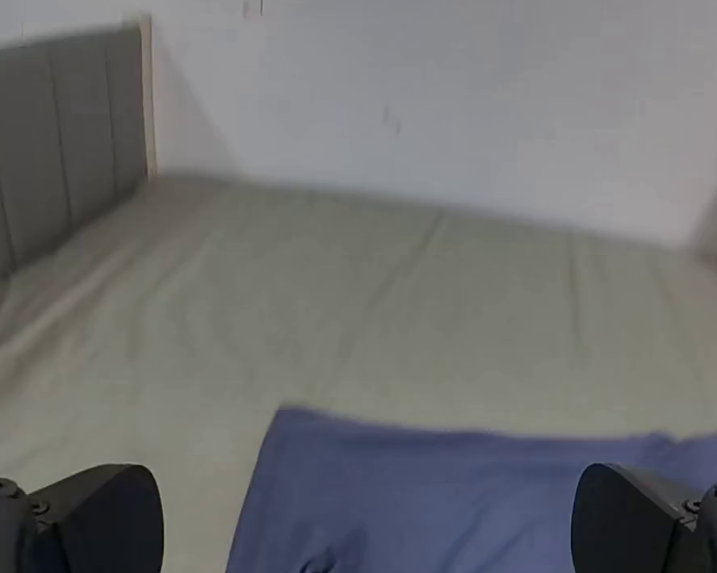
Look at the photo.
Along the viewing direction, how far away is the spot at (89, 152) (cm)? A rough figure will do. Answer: Maybe 78 cm.
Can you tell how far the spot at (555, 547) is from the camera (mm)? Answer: 351 mm or so.
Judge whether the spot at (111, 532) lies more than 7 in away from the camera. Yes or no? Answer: No.
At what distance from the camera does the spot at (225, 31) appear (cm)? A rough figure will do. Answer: About 89 cm from the camera.
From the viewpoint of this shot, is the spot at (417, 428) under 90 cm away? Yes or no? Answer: Yes.
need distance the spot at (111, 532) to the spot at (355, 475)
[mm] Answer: 365 mm
